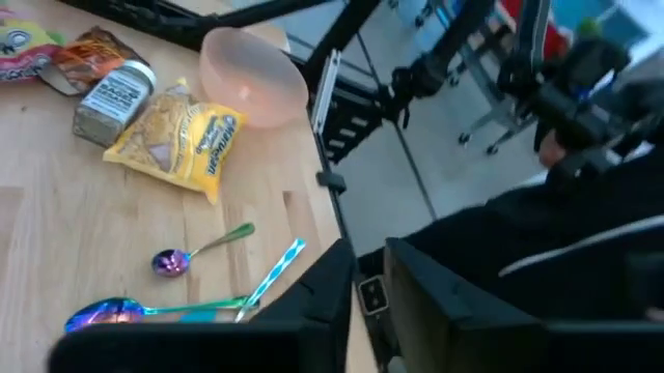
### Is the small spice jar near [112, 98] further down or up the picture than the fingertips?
up

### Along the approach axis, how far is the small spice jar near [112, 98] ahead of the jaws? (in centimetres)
27.3cm

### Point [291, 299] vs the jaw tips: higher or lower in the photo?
lower

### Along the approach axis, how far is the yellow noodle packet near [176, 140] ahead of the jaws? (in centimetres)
27.6cm

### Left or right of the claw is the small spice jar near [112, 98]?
left

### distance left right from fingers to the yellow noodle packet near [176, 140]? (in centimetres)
18.9cm to the left

